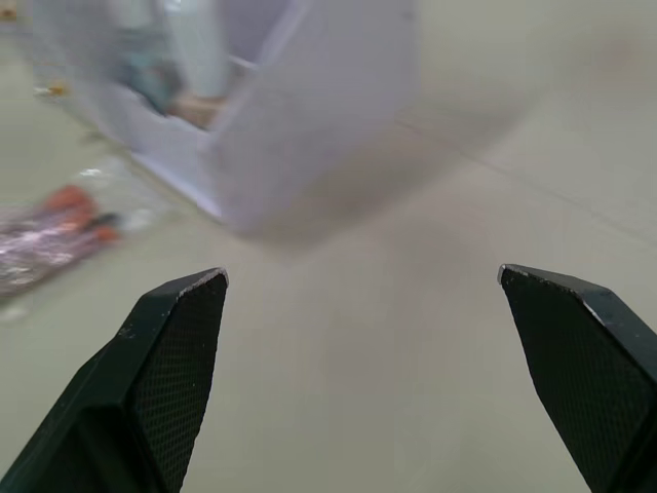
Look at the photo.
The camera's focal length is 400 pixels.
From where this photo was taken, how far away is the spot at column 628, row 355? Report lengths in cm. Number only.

6.0

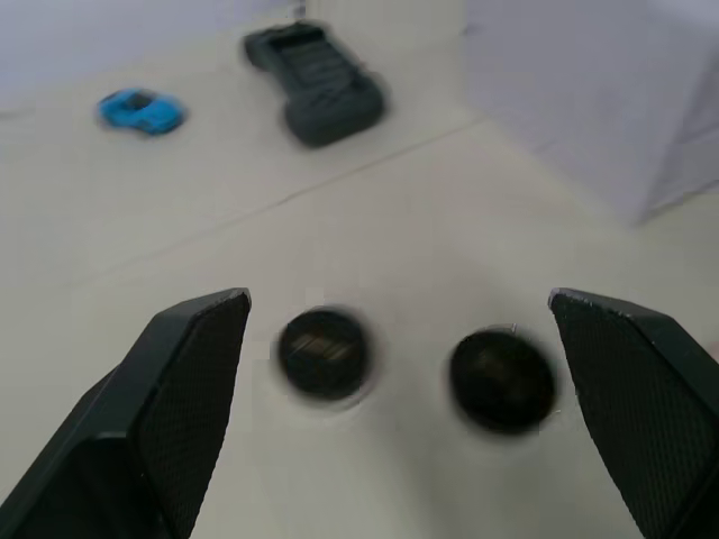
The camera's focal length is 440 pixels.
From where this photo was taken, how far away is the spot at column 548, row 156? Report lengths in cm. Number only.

32.9

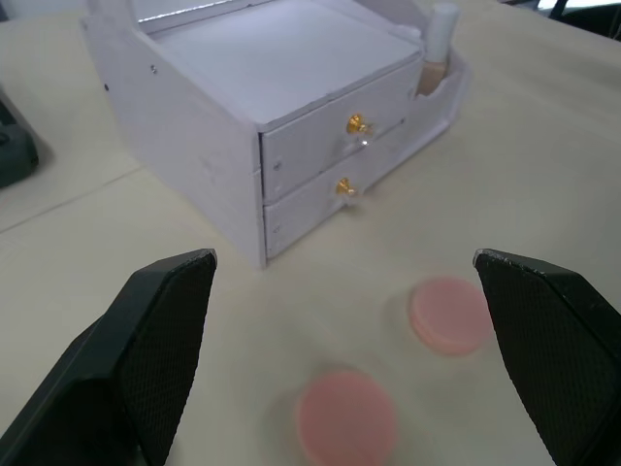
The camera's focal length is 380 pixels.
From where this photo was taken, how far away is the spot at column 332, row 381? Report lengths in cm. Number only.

21.8

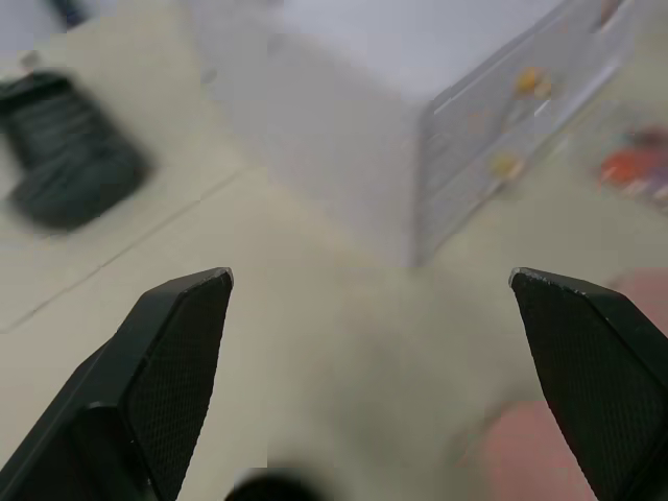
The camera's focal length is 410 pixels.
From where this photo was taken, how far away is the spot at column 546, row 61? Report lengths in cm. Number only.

21.9

